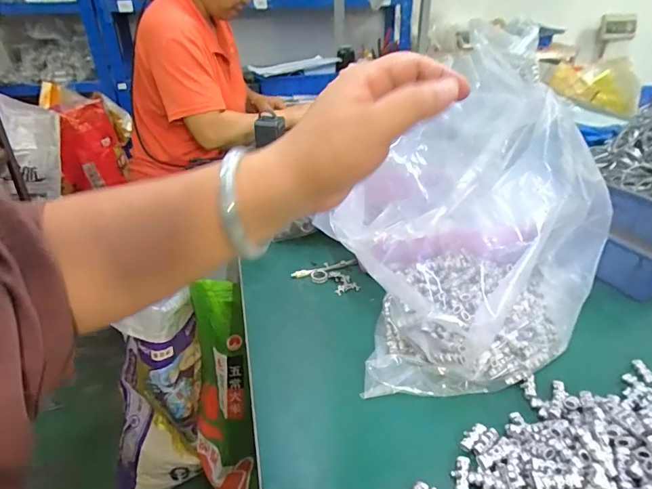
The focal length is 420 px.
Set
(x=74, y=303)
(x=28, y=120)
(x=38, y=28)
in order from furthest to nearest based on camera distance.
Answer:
(x=38, y=28)
(x=28, y=120)
(x=74, y=303)

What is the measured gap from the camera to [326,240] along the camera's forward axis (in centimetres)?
66.8

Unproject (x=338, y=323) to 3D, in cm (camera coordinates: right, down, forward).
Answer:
(1.5, 9.5, 51.3)

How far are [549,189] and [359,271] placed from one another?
29.3 centimetres

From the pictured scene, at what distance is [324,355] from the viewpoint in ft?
1.539

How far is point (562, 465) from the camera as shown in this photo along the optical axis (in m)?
0.329

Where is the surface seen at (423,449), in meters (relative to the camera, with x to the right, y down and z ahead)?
(0.085, 0.179, 0.370)

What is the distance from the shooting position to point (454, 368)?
1.401ft

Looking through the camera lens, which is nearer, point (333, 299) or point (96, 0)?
point (333, 299)

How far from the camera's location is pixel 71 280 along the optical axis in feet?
0.859

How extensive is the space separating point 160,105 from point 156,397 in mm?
642

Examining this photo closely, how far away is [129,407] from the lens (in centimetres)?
98.9

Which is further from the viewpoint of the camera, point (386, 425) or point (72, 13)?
point (72, 13)

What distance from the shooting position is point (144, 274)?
26.7 cm

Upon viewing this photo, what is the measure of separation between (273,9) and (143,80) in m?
1.937

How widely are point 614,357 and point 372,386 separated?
27.9 cm

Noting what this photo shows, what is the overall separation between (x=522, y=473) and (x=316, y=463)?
16.6cm

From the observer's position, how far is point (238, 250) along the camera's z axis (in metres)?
0.257

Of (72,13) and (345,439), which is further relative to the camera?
(72,13)

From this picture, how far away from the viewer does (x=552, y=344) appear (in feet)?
1.517

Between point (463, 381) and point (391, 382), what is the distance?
7.2 cm

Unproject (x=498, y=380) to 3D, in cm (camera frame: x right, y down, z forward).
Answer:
(17.2, 13.5, 42.3)

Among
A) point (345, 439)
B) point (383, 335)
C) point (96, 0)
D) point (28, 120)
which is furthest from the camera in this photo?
point (96, 0)
